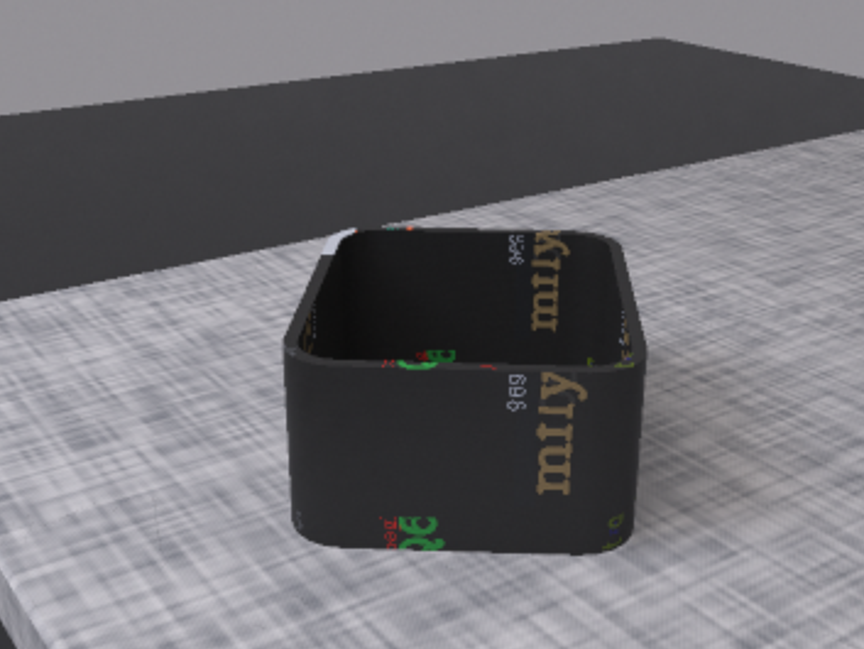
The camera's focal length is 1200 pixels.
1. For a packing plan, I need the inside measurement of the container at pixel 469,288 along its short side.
4.0 in
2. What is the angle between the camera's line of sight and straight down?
67°
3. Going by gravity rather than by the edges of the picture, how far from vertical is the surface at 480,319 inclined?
0°
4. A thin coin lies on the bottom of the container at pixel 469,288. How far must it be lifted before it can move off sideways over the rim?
2.2 in
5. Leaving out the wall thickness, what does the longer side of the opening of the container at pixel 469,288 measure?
4.8 in
